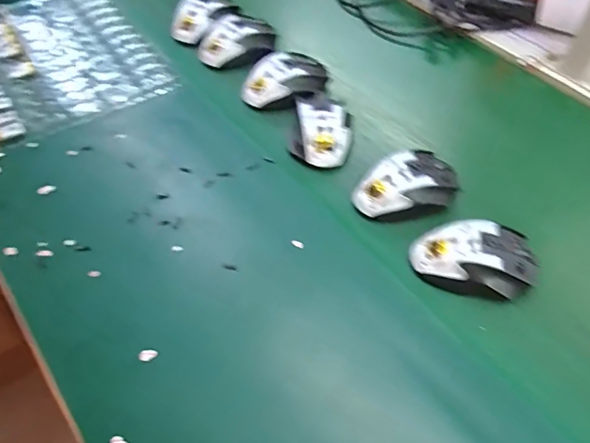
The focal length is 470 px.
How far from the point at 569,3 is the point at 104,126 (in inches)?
25.67

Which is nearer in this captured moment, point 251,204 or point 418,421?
point 418,421

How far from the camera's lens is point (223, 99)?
64.2 centimetres

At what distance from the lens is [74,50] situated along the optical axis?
708mm

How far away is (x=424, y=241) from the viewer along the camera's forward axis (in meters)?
0.463

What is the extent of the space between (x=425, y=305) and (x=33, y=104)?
21.14 inches

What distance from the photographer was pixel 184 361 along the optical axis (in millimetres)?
432

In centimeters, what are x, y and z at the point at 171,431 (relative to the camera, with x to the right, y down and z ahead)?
(-10.8, 18.7, 40.4)

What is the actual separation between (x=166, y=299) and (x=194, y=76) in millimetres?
353

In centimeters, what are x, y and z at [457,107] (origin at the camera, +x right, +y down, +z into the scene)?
(29.5, -20.0, 86.9)

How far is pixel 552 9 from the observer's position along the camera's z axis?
2.304 feet

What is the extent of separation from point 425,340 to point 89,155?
1.404 feet

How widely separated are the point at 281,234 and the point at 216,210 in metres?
0.076

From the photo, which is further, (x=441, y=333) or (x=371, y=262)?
(x=371, y=262)

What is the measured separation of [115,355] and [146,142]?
0.269 metres

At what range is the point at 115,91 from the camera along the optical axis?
0.641m

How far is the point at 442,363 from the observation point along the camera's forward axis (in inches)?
15.78

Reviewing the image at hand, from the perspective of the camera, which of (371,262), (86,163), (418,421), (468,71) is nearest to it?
(418,421)

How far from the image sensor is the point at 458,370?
39.2 centimetres

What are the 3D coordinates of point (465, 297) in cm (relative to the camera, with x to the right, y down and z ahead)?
(16.2, 7.3, 43.8)

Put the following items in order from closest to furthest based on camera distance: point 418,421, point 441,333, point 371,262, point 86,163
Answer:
point 418,421, point 441,333, point 371,262, point 86,163

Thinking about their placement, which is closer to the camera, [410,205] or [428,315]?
[428,315]

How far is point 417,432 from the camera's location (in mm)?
370
